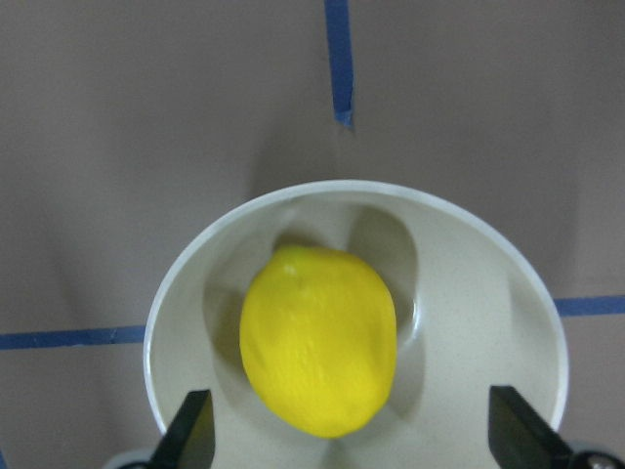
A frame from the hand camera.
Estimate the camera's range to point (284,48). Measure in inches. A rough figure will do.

8 inches

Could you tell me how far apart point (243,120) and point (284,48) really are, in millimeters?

37 millimeters

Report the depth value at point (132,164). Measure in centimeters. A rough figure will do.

22 centimeters

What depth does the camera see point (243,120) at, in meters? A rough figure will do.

0.21 meters

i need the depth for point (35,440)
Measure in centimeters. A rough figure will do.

28 centimeters

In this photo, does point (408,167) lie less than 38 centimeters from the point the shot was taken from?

yep

